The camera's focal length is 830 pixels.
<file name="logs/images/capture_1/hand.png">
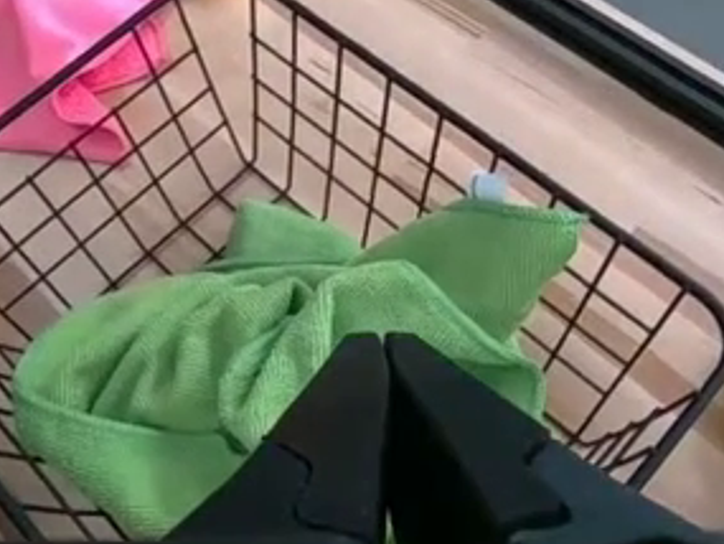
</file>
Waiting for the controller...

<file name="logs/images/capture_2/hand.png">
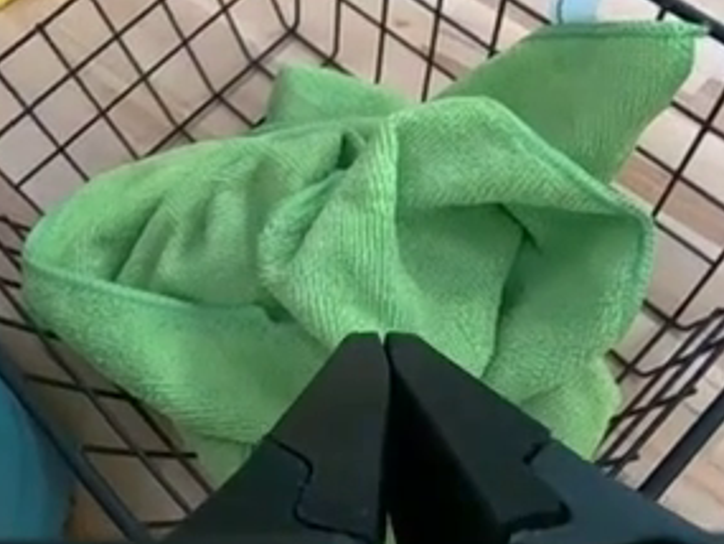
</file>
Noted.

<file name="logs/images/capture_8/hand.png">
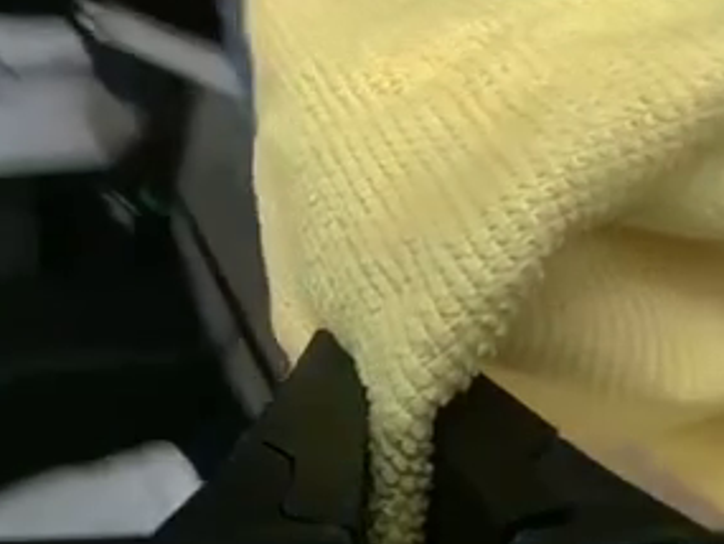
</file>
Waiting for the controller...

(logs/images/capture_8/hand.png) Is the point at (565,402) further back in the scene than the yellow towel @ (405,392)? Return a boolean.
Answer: True
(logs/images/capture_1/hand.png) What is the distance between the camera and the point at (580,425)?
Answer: 39.5 centimetres.
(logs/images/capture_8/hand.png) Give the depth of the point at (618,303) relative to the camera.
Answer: 12.0 centimetres.
